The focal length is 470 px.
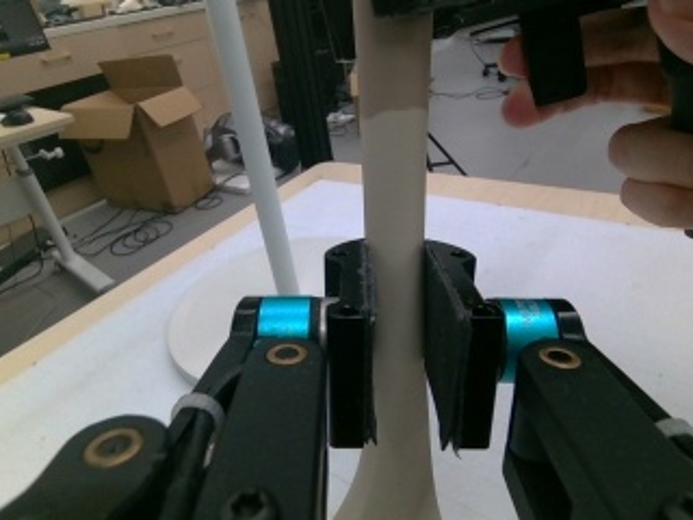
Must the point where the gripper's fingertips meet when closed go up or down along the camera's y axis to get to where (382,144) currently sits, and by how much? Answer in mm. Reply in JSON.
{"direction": "up", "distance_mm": 29}

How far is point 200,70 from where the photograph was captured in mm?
2846

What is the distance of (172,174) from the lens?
2202 millimetres

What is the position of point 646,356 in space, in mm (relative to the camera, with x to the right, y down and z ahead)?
(202, 65, 313)

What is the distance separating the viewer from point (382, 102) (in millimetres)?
87

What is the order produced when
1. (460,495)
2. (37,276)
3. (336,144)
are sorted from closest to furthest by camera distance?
(460,495) → (37,276) → (336,144)

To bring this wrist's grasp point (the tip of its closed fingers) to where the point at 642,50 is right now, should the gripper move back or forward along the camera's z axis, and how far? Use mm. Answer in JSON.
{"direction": "forward", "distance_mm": 41}

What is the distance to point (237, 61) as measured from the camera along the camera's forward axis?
0.968 feet

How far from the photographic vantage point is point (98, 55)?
2.350 metres

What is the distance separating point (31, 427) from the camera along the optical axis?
0.335m

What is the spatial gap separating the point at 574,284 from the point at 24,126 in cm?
149.2

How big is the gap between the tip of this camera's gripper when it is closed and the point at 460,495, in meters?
0.187

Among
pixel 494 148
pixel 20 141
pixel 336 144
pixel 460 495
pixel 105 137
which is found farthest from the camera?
pixel 336 144

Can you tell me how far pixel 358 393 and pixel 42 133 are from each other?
155.5 cm

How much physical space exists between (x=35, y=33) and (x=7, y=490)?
1742mm

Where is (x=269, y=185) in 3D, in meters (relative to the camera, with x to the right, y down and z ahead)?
(-0.056, -0.054, 0.343)

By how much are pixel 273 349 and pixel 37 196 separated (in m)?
1.969

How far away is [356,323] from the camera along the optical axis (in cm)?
7.5

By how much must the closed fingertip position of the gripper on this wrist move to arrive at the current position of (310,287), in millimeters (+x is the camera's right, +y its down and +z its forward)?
(-42, 16, 302)

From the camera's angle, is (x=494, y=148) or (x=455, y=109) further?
(x=455, y=109)

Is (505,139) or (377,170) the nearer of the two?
(377,170)

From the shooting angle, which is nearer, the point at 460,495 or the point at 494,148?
the point at 460,495

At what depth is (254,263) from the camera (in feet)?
1.530

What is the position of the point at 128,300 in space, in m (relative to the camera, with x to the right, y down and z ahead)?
(-0.215, 0.040, 0.465)

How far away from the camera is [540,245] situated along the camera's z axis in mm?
444

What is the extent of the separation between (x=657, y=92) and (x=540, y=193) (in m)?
0.411
